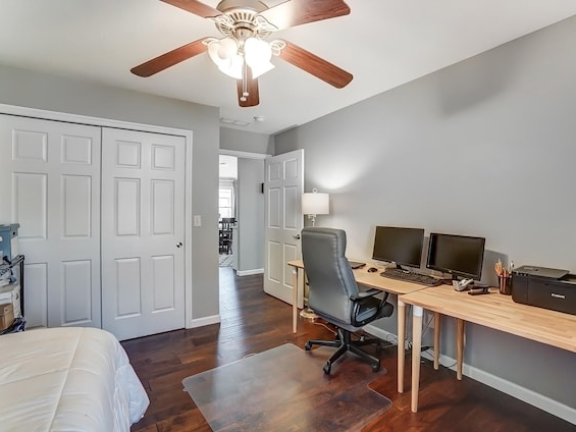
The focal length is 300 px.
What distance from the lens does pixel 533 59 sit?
192 cm

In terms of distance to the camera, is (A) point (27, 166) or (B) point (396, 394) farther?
(A) point (27, 166)

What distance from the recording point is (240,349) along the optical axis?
107 inches

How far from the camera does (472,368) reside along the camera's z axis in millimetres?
2214

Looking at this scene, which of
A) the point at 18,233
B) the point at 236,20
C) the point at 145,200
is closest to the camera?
the point at 236,20

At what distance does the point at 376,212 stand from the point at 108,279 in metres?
2.69

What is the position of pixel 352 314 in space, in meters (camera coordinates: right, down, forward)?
(0.48, 0.73, 2.22)

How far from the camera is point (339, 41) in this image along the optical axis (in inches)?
78.5

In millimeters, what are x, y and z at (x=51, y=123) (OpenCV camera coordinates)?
(-2018, -788, 2625)

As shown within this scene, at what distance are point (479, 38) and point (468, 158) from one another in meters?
0.81

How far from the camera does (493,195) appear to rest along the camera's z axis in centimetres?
214

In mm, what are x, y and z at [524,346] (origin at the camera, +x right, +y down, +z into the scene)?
(1571, 870, 1955)

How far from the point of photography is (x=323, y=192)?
12.1 ft

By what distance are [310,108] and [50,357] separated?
3019 millimetres

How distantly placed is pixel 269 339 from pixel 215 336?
0.55 metres

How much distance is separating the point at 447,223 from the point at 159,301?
9.29ft

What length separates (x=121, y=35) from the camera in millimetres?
1956

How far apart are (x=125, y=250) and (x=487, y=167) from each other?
3.22 m

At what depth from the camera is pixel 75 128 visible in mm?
2719

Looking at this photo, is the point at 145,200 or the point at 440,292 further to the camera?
the point at 145,200

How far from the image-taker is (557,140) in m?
1.84

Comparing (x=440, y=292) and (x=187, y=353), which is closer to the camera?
(x=440, y=292)

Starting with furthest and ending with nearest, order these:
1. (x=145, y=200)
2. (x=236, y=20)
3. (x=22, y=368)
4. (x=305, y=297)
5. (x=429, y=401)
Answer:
(x=305, y=297)
(x=145, y=200)
(x=429, y=401)
(x=236, y=20)
(x=22, y=368)
